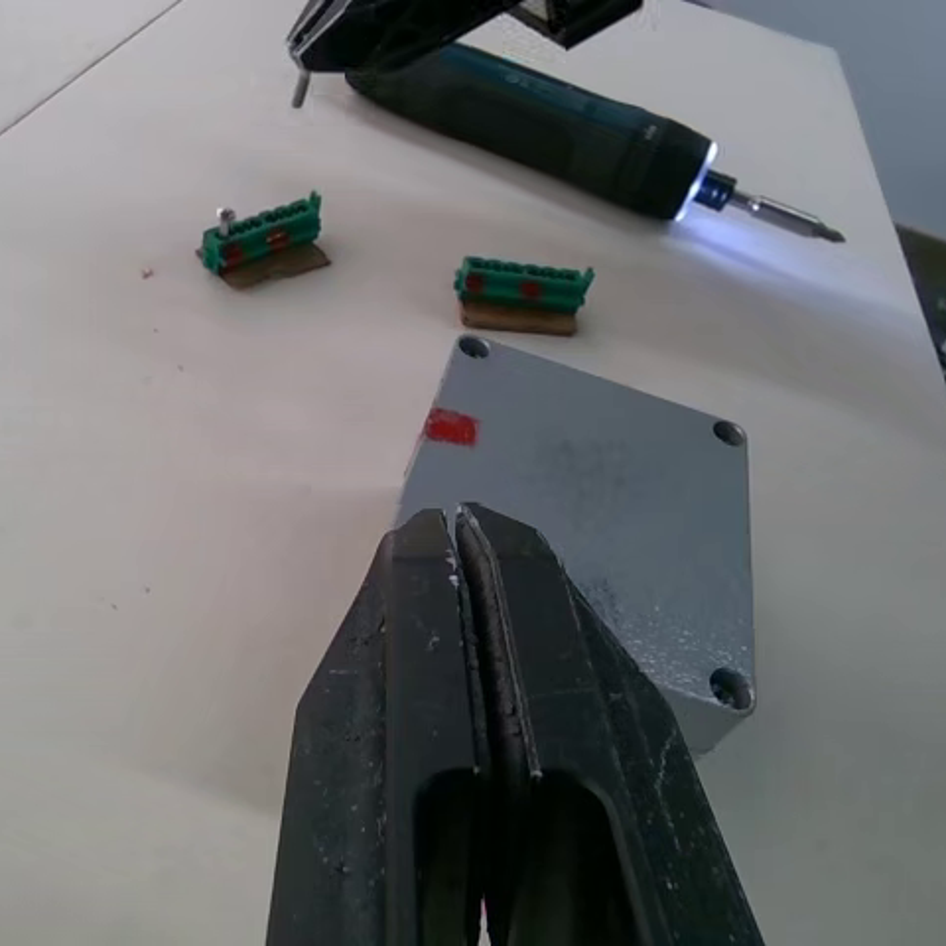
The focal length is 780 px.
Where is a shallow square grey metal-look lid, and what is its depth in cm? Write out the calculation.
Position in the image: (633, 481)
Opposite edges: (444, 378), (751, 616)
Apparent span = √((751 − 444)² + (616 − 378)²) = 388 px
Physical span ≈ 7.7 cm
Distance from the camera = focal length × physical span / apparent span = 780 × 7.7 / 388 = 15.5 cm
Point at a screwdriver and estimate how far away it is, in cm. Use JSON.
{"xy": [619, 152], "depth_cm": 30.6}
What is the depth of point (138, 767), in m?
0.146
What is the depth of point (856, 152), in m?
0.396
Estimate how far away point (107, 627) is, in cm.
16.3
